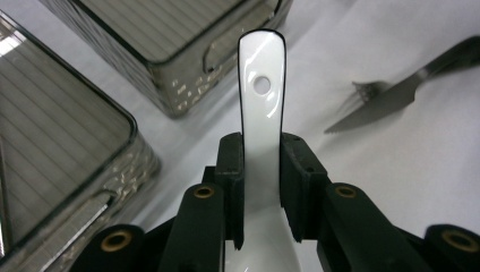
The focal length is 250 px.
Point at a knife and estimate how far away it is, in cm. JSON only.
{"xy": [461, 58], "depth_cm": 24.1}
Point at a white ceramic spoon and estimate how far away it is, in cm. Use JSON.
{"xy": [267, 254], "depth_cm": 8.7}
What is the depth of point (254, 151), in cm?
8.8
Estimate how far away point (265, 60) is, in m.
0.09
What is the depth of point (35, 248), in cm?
10.4
